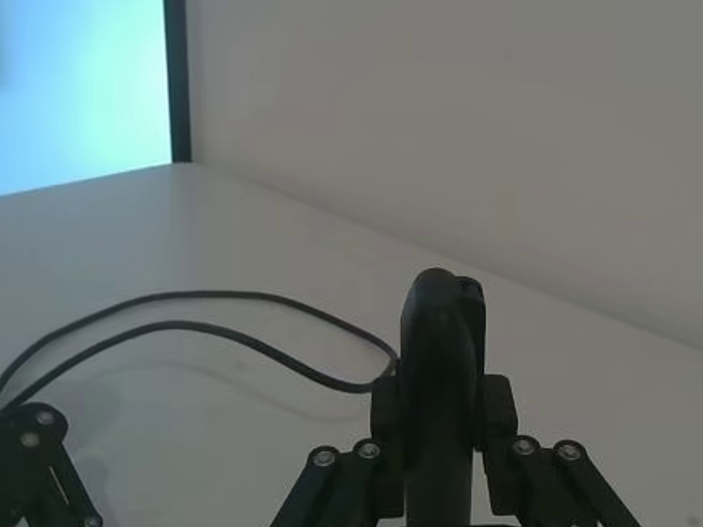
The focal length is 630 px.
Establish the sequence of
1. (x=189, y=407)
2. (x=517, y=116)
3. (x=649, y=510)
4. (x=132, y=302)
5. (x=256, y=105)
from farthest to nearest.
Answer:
(x=256, y=105)
(x=517, y=116)
(x=132, y=302)
(x=189, y=407)
(x=649, y=510)

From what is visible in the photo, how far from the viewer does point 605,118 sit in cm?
49.4

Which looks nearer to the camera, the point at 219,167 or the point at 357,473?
the point at 357,473

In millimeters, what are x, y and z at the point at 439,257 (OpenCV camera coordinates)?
(86, -5, 607)

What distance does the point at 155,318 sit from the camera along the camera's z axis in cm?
46.2

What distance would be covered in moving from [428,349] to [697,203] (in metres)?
0.410

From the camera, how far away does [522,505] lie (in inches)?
5.52

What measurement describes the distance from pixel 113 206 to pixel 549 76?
434 millimetres

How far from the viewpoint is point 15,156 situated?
4.585 ft

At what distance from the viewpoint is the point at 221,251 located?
0.572 meters

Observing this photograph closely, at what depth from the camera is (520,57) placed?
527 mm

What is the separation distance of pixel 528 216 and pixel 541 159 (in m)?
0.054

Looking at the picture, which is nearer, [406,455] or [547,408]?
[406,455]

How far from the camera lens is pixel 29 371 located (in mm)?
396

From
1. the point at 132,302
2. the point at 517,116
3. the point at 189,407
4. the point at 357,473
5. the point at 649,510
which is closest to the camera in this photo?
the point at 357,473

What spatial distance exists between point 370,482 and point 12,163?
148.6 centimetres

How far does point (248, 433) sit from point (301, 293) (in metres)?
0.173

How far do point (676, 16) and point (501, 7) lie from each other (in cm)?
14.5

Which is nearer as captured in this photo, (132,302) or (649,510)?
(649,510)

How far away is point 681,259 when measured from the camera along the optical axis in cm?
48.7

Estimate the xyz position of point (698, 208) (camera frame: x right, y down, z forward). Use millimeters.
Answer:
(270, -43, 466)

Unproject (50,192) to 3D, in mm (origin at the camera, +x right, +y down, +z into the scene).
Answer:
(-305, -73, 675)

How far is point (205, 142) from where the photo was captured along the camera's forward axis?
84.9cm
